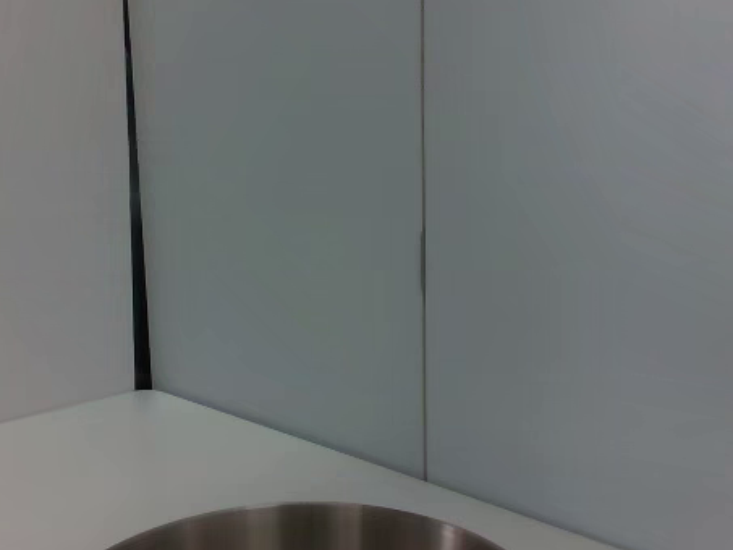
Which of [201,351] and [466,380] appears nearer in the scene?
[466,380]

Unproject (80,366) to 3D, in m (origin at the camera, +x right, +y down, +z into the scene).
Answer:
(-0.299, 0.096, 1.016)

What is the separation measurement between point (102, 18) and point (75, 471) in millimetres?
455

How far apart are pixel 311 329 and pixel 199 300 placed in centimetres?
16.6

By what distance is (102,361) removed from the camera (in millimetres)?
1036

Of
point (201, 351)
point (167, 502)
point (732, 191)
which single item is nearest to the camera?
point (732, 191)

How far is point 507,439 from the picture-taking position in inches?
29.26

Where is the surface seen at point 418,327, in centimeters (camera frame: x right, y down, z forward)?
(4.1, 4.2, 78.7)

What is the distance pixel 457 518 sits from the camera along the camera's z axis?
2.415 feet

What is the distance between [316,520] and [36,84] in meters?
0.600

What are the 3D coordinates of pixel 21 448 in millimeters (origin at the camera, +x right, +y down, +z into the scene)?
(-312, 157, 883)

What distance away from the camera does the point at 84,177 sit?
99.1 centimetres

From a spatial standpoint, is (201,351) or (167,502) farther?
(201,351)

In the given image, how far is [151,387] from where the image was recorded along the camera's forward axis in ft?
3.552

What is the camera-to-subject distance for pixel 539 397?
2.354ft

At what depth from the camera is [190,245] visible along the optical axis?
0.988m

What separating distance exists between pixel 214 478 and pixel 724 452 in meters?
0.396

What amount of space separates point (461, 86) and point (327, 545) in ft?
1.183

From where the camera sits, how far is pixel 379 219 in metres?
0.800

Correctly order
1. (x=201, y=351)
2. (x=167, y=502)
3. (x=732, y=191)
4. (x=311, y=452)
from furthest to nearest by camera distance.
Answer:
(x=201, y=351) → (x=311, y=452) → (x=167, y=502) → (x=732, y=191)

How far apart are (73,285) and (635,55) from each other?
2.023ft

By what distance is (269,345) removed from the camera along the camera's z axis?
0.922 meters

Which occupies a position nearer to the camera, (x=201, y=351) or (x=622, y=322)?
(x=622, y=322)
